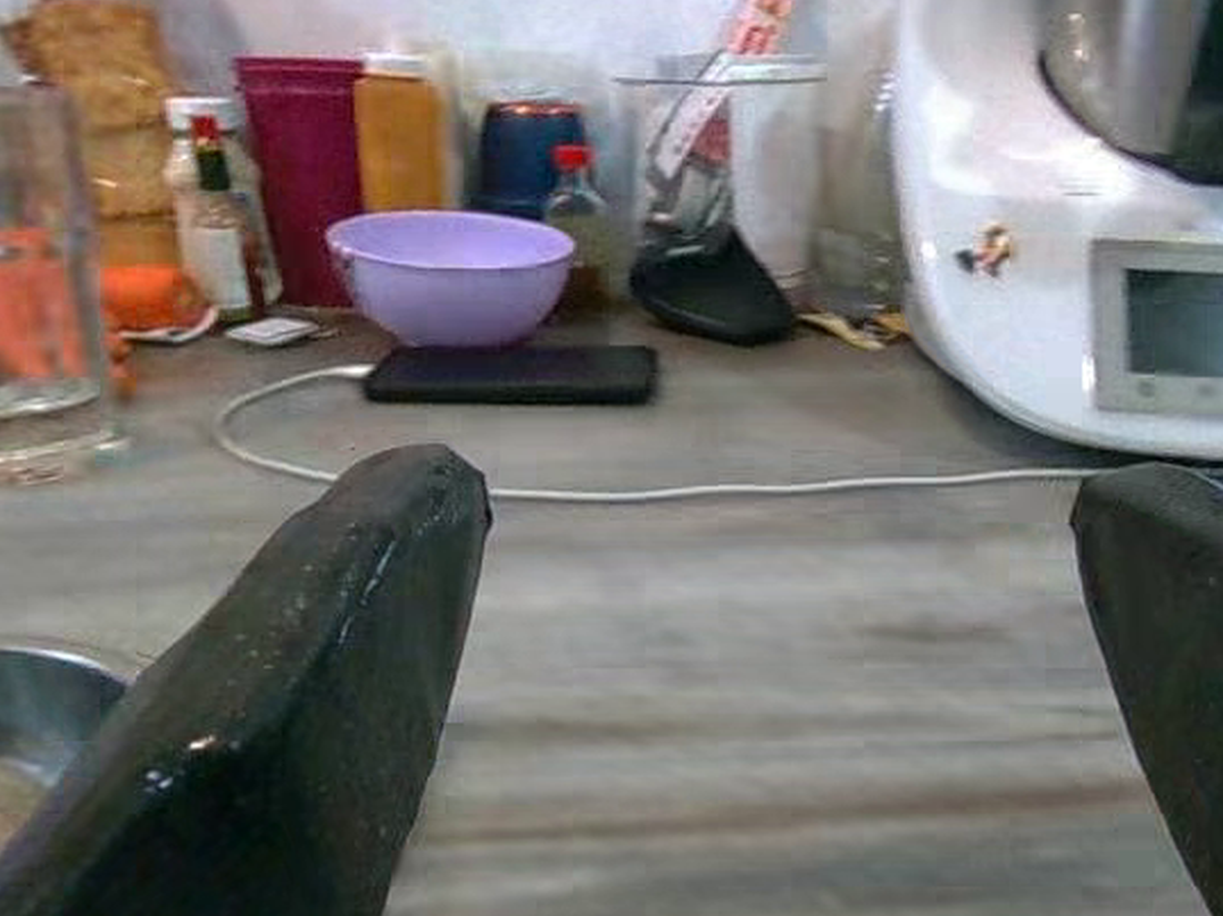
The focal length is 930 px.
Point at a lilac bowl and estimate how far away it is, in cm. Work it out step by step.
Position in the image: (437, 276)
Edge pixels: (344, 279), (564, 279)
Apparent size = 564 − 344 = 220 px
Physical size ≈ 12.1 cm
Distance = focal length × physical size ÷ apparent size = 930 × 12.1 ÷ 220 = 51.1 cm
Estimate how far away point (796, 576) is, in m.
0.327
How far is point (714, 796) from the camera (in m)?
0.229
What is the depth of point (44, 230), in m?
0.359
